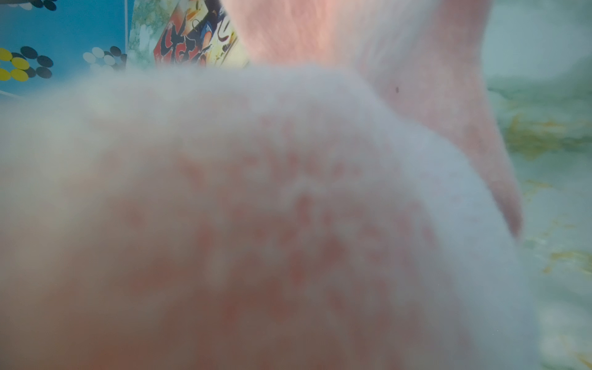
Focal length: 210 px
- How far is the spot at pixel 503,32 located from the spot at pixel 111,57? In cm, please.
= 60.8
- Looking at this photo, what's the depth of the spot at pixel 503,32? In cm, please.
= 10.9
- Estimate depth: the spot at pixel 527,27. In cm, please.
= 10.5
